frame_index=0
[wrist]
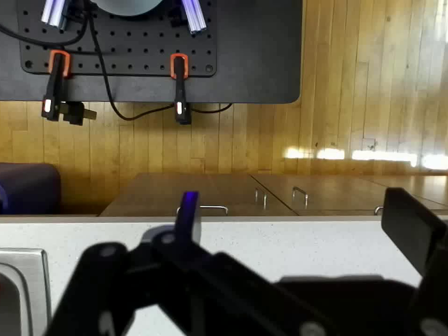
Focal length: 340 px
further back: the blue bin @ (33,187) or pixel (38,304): the blue bin @ (33,187)
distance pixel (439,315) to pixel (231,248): 521mm
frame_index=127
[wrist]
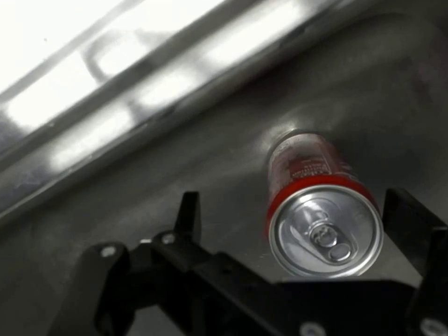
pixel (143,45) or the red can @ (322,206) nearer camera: pixel (143,45)
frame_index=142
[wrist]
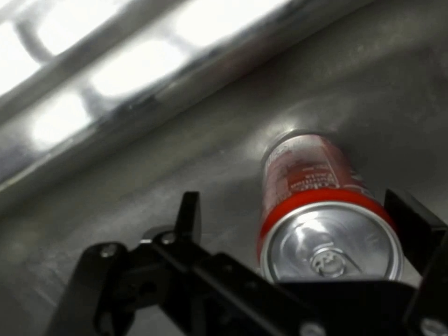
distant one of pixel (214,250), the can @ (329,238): pixel (214,250)
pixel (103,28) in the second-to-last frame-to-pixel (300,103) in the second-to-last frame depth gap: 108mm
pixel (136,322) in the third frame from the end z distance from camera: 605mm
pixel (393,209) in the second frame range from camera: 151mm
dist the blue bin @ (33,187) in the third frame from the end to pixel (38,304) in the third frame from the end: 665mm
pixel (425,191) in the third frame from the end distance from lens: 1101mm
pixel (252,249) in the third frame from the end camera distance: 593mm
